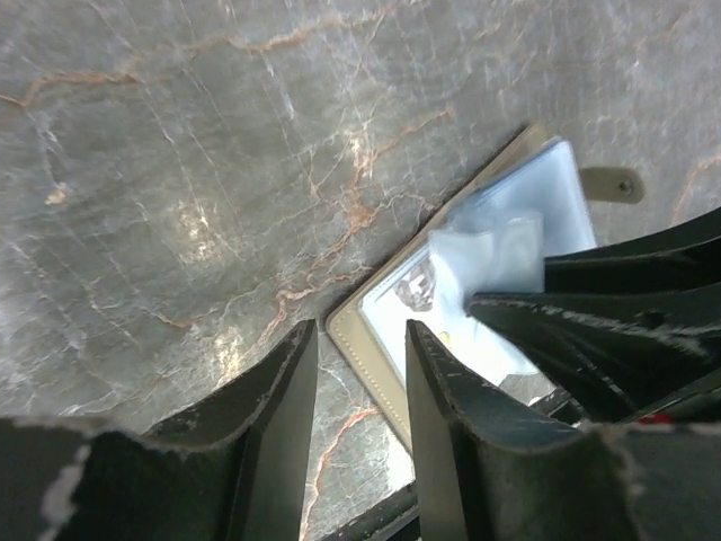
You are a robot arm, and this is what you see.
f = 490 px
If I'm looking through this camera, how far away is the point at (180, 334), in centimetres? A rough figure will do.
16 centimeters.

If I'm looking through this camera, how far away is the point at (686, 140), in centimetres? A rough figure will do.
37 centimeters.

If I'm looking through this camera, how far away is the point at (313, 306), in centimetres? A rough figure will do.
19 centimeters.

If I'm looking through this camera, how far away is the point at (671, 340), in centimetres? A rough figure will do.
16 centimeters.

